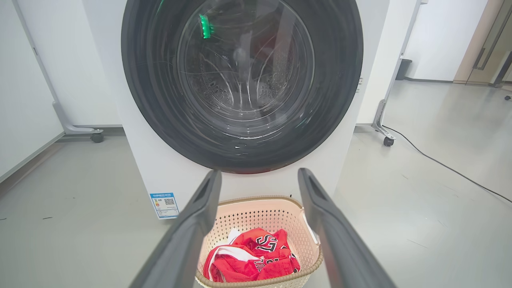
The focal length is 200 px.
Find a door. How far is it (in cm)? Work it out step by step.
Location: (340, 79)
Edge pixels: (129, 87), (357, 87)
Size in the image = 357 - 129 = 228 px
Actual size ≈ 46.2 cm
Depth = focal length × actual size / size in the image = 200 × 46.2 / 228 = 40.5 cm
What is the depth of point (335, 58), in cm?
39.8
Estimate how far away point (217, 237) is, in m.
0.53
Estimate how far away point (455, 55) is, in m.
2.73
